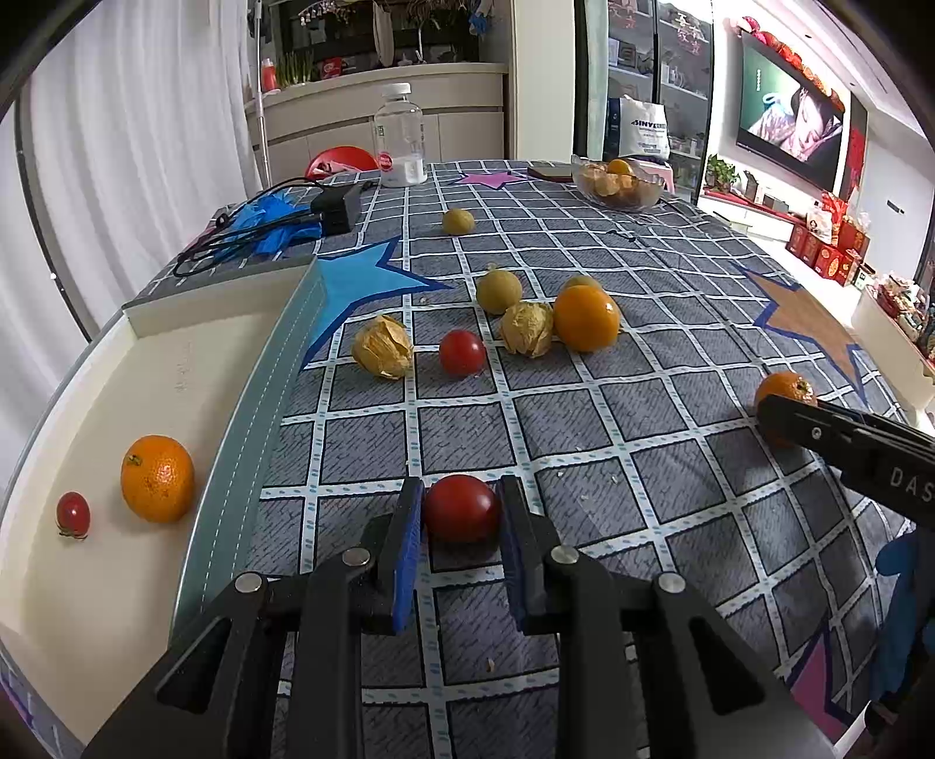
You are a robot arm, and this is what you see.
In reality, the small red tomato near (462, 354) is 2.2 cm wide.
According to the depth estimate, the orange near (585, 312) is 16.4 cm from the camera.
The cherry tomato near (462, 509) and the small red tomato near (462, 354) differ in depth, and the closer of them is the cherry tomato.
